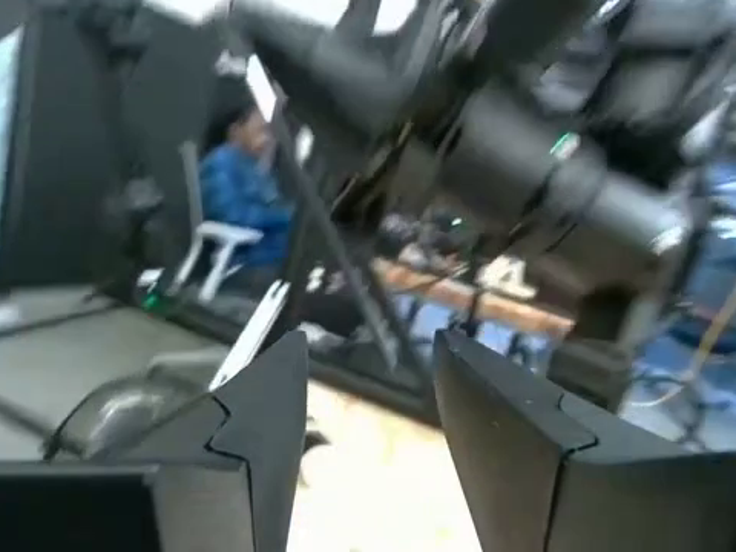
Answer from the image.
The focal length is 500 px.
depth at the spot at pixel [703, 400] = 389.3 cm
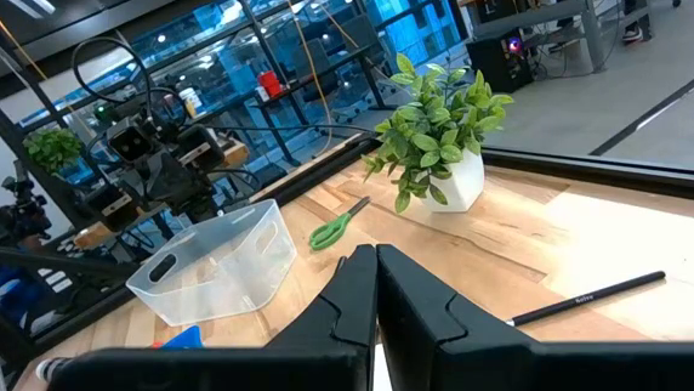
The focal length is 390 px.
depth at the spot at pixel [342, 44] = 416.0 cm
